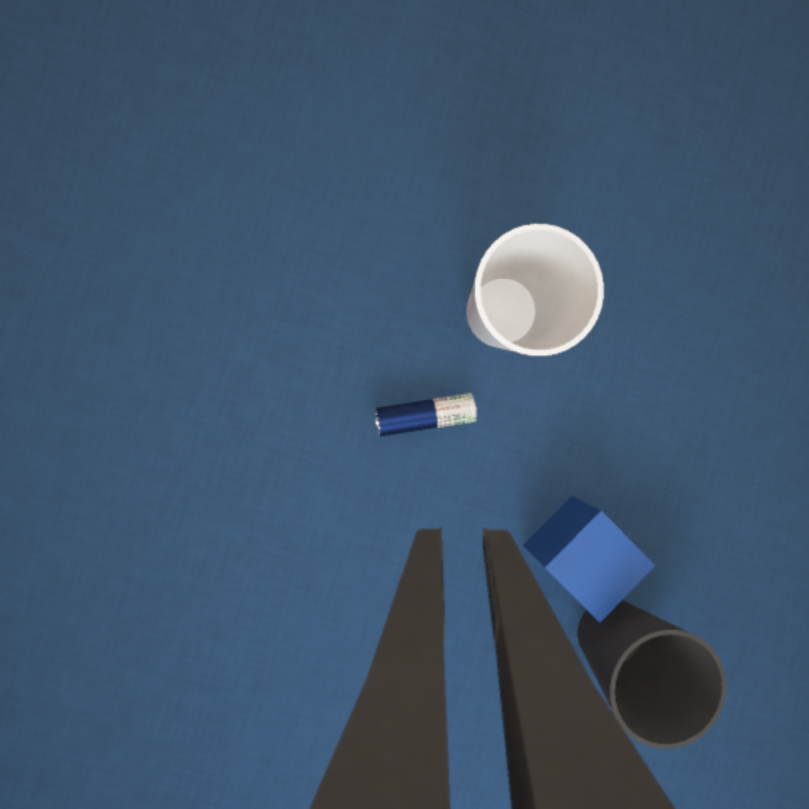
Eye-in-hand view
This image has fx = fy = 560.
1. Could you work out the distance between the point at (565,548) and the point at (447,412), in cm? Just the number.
12.0
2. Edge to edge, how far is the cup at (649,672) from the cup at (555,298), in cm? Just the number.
18.3
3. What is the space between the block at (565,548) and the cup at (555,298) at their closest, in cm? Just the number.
11.4
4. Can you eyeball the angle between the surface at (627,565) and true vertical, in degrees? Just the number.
90
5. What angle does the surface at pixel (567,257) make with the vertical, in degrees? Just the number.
7
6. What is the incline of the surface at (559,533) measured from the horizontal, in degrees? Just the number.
90
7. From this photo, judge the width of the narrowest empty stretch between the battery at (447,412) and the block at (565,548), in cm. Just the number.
9.4
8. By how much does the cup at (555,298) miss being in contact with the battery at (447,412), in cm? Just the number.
3.7
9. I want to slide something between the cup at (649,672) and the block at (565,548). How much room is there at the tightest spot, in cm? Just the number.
1.0
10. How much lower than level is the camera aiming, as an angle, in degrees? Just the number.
86
